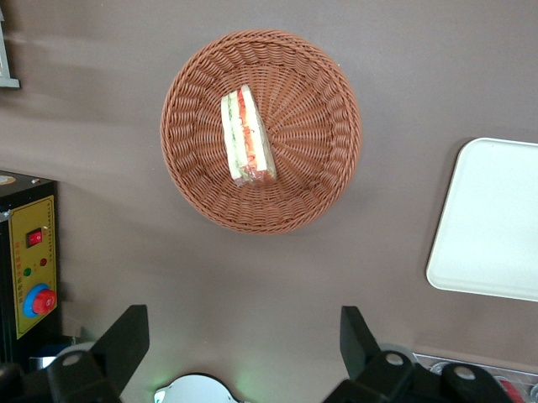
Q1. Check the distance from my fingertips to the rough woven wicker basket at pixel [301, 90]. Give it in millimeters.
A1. 399

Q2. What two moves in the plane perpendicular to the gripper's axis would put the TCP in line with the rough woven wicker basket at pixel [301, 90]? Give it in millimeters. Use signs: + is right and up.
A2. (59, 169)

